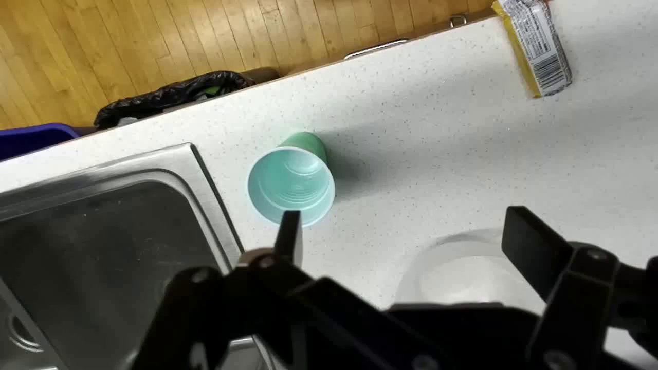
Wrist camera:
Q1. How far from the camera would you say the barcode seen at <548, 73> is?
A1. Estimated at 41.5 centimetres.

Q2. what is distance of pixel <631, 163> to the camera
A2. That's 47.6 centimetres.

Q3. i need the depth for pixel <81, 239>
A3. Maybe 57.1 centimetres.

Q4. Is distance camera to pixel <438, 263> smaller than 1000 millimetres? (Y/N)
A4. Y

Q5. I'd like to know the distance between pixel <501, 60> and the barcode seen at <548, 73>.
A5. 5.2 centimetres or so.

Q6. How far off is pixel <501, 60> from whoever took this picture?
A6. Depth: 43.7 centimetres.

